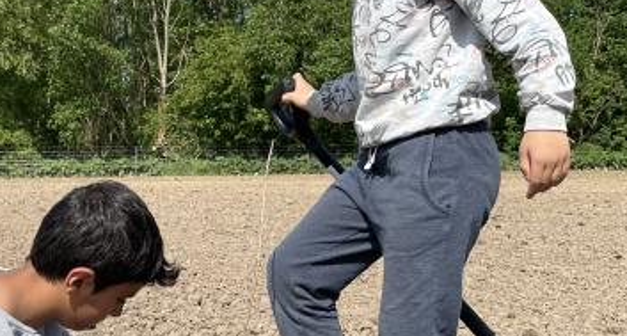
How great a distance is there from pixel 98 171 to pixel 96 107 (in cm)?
1111

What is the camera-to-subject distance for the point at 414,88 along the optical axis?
287 centimetres

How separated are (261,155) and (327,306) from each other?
29.7m

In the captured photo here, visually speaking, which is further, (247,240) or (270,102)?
(247,240)

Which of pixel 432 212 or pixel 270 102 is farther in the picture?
pixel 270 102

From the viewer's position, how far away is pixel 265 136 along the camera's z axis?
37.6 meters

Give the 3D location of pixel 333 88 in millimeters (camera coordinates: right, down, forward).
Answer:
(64, -274, 3392)

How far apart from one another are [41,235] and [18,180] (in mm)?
23605

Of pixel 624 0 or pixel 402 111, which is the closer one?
pixel 402 111

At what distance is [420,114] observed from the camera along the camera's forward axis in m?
2.84

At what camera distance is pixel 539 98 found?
106 inches

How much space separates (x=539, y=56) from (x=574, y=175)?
1036 inches

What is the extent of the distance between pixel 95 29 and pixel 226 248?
1172 inches

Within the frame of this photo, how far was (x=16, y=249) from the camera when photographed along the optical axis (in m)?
8.86

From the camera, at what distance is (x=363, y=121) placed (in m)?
2.98

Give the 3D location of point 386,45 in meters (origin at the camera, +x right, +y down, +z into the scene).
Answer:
(0.21, -0.35, 2.89)

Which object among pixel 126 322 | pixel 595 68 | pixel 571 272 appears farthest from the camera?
pixel 595 68

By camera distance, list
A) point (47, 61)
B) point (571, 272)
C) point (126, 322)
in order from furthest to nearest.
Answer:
point (47, 61) → point (571, 272) → point (126, 322)

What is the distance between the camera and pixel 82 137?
39129 millimetres

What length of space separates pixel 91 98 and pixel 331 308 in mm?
36251

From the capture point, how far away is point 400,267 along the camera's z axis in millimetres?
2810

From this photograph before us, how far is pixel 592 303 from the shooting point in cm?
634

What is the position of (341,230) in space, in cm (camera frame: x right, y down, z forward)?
(9, 20, 307)
